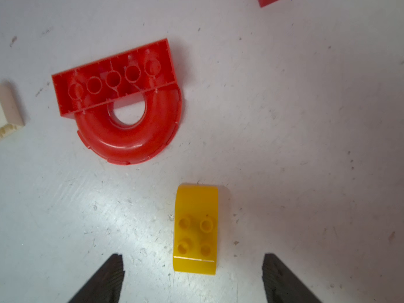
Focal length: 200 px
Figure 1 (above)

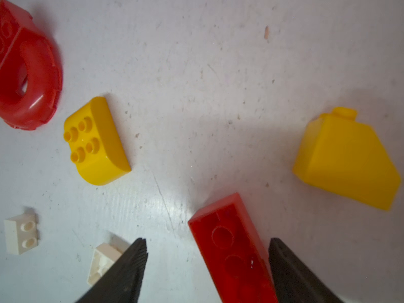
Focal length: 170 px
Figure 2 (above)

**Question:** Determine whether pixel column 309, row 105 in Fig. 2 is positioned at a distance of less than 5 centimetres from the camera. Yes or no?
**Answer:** No

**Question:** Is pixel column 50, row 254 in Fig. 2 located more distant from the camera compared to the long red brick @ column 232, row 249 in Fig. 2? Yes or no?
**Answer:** Yes

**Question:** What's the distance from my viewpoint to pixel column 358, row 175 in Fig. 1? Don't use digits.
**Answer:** Sixteen centimetres

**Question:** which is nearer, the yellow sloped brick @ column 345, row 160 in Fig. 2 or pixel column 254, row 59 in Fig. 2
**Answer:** The yellow sloped brick @ column 345, row 160 in Fig. 2

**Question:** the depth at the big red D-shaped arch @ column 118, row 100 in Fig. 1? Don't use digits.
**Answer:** Fifteen centimetres

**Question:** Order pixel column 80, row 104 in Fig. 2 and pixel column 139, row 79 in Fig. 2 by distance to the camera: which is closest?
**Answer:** Pixel column 139, row 79 in Fig. 2

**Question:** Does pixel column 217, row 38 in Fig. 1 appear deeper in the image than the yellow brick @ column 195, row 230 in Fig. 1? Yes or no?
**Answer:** Yes

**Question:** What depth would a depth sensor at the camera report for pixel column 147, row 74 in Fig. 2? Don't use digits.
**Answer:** Thirteen centimetres

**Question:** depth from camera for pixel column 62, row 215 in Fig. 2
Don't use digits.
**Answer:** Seventeen centimetres

